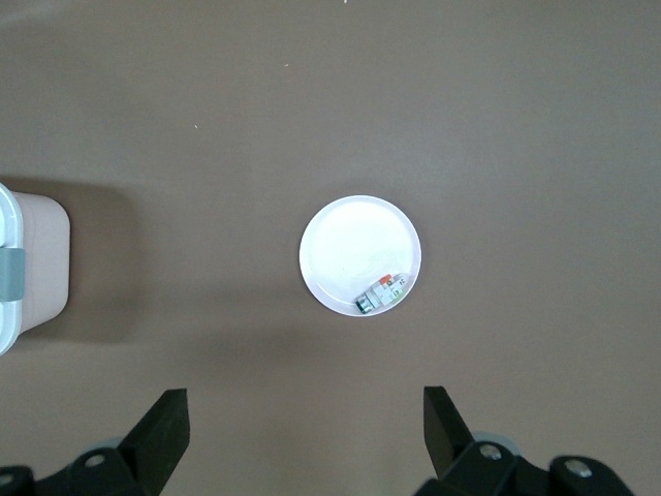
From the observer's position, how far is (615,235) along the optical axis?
0.613 meters

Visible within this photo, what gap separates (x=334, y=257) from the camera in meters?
0.623

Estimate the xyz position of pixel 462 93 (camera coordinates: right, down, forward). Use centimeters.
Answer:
(19.5, -23.6, 60.1)

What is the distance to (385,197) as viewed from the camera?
617 mm

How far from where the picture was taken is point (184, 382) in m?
0.649

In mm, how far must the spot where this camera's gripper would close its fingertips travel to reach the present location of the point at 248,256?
484

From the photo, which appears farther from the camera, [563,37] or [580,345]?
[580,345]

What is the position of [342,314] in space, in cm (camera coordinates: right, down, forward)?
(1.5, 10.3, 63.4)

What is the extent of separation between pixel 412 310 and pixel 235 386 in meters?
0.311

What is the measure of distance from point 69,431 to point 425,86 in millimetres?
801

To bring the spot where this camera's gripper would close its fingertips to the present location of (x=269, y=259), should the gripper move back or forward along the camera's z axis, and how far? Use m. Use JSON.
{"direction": "forward", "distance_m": 0.466}

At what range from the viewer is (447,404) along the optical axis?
13.2 centimetres

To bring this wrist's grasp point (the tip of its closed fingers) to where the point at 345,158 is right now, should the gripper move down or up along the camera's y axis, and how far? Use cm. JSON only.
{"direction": "up", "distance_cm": 19.9}

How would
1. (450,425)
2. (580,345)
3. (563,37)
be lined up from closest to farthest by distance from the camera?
(450,425) < (563,37) < (580,345)

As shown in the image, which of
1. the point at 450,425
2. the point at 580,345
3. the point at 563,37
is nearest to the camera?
the point at 450,425

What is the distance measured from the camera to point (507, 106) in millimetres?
601

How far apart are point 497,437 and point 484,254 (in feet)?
0.985

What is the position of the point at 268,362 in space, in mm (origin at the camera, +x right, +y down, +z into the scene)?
(-104, 181, 643)

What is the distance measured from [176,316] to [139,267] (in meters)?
0.098

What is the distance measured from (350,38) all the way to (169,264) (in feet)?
1.463

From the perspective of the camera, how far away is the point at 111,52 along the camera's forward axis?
0.608 metres

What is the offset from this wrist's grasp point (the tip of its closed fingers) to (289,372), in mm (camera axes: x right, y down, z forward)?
(-59, 138, 480)

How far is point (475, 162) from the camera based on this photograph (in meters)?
0.609

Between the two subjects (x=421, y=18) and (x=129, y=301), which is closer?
(x=421, y=18)

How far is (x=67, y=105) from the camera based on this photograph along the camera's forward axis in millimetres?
616

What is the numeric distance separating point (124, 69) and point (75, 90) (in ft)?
0.274
